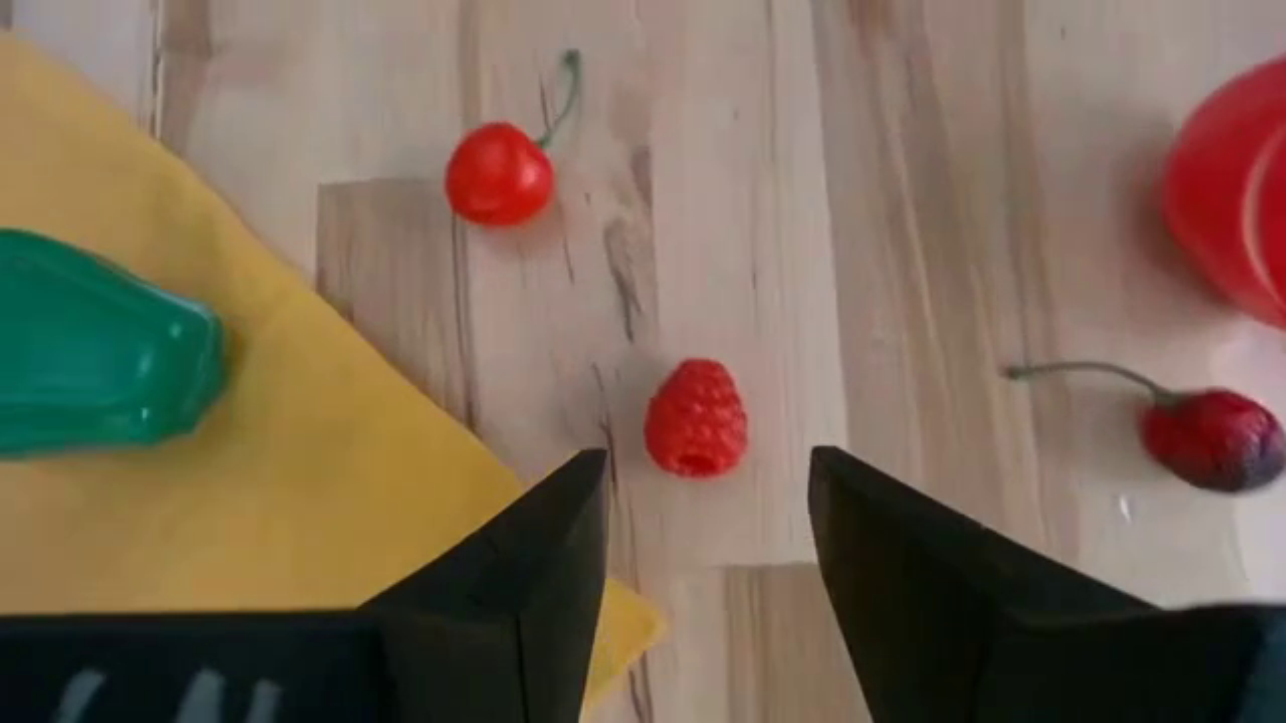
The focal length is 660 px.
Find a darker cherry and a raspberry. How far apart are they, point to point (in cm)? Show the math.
Darker cherry: pixel (1212, 436), depth ≈ 13.8 cm
Raspberry: pixel (696, 418), depth ≈ 13.9 cm
Offset in the image plane ≈ 11.0 cm
Depth offset = 13.9 - 13.8 = 0.1 cm
Straight-line distance = sqrt(offset in the image plane^2 + depth offset^2) = sqrt(11.0^2 + 0.1^2) = 11.0 cm
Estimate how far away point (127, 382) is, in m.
0.127
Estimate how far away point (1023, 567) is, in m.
0.065
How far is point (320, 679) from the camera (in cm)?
3.6
